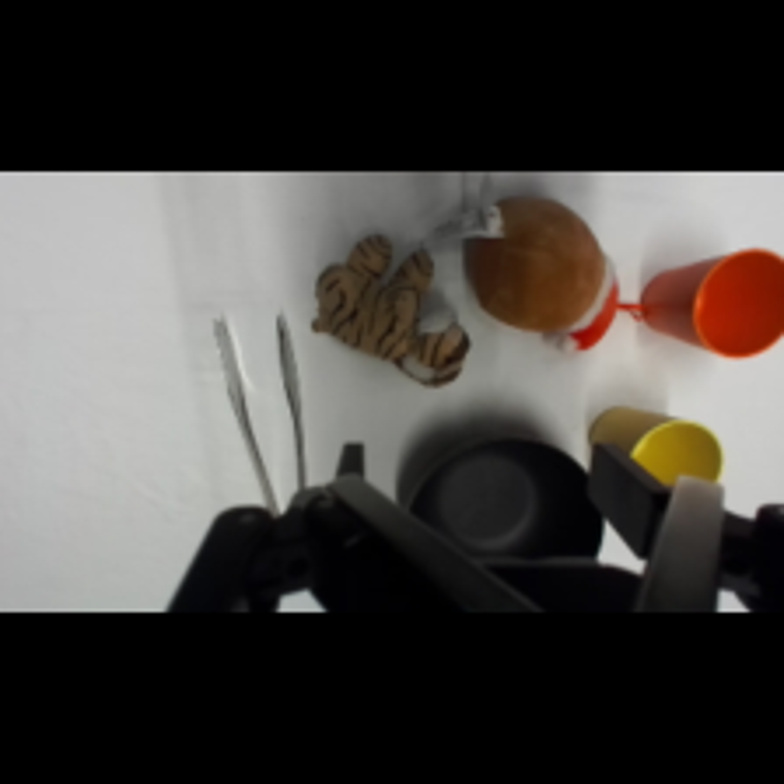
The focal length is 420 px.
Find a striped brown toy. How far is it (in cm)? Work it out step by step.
Pixel: (372, 316)
Edges: (327, 270), (468, 341)
Size in pixels = √((468 − 327)² + (341 − 270)²) = 158 px
Physical size ≈ 12.3 cm
Distance from the camera = focal length × physical size ÷ size in pixels = 420 × 12.3 ÷ 158 = 32.7 cm
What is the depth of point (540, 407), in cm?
41.2
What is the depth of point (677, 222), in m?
0.378
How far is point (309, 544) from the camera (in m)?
0.103
